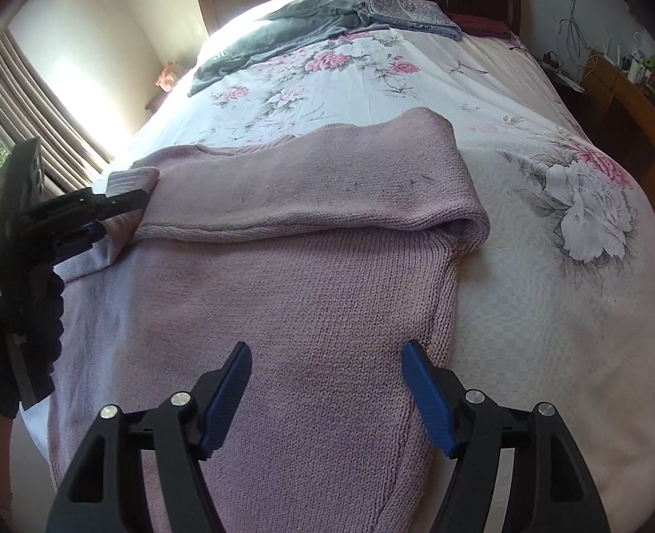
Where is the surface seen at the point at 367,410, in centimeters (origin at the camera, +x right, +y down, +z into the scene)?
(1.8, 6.4, 10.6)

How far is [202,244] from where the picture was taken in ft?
0.66

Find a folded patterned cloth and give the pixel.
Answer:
[409, 10]

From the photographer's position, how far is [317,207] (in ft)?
0.56

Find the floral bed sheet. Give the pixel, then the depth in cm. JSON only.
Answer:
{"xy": [545, 247], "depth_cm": 16.0}

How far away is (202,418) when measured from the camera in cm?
6.5

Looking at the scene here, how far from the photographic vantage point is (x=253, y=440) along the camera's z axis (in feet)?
0.38

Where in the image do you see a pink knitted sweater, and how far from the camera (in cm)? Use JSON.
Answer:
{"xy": [309, 291], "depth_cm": 15.0}

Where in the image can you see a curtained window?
[29,90]

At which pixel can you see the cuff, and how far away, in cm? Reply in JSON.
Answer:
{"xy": [130, 179], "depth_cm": 23.2}

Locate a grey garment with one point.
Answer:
(292, 28)

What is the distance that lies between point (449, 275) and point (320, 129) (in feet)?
0.63

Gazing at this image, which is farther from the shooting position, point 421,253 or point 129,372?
point 129,372

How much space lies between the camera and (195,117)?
2.129ft

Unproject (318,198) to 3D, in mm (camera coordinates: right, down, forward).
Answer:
(-6, -47, 182)

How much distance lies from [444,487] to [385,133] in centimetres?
24.8

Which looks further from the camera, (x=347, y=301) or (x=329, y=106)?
(x=329, y=106)

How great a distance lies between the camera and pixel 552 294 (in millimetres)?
130

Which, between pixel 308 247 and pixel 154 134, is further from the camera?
pixel 154 134

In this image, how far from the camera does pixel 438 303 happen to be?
0.12 metres

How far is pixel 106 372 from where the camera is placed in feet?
0.60

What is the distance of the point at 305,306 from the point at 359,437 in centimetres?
7.4

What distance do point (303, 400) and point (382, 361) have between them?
43mm
